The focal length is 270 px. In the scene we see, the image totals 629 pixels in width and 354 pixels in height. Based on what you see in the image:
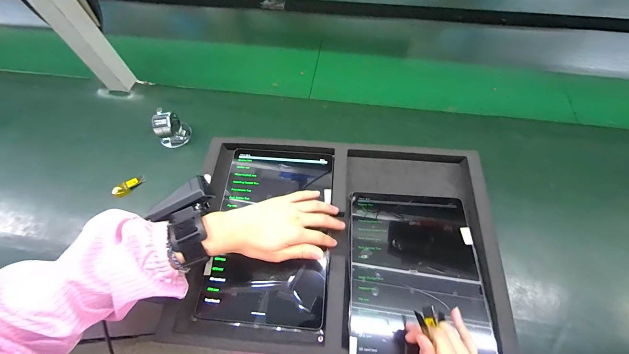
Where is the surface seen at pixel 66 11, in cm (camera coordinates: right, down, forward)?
(-37.6, -25.1, 40.6)

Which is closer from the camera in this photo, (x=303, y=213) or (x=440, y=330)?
(x=440, y=330)

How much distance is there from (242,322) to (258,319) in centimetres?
2.0

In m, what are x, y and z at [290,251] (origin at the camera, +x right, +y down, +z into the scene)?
(-0.028, 0.088, 0.317)

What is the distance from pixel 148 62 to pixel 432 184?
713 millimetres

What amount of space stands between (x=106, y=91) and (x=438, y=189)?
690 mm

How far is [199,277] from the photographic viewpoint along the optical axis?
366 mm

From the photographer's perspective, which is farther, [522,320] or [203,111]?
[203,111]

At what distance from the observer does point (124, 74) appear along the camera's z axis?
527mm

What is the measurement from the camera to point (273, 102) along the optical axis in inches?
20.41

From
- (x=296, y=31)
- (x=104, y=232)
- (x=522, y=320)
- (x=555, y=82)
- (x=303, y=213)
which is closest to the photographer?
(x=104, y=232)

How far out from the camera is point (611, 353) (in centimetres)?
35.1

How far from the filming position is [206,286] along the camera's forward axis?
367 millimetres

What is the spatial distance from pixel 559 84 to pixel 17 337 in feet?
2.876

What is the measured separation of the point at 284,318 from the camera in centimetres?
35.1

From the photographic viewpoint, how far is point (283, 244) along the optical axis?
31.4 centimetres

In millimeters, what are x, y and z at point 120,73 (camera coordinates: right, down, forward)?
(-376, -200, 520)

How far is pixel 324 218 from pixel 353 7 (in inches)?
21.58

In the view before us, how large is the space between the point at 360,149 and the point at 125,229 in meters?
0.325

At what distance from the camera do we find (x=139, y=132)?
507 mm

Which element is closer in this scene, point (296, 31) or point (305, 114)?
point (305, 114)

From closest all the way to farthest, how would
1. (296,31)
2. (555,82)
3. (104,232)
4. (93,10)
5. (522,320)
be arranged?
(104,232) < (522,320) < (93,10) < (555,82) < (296,31)

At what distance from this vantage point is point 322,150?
43.9 cm
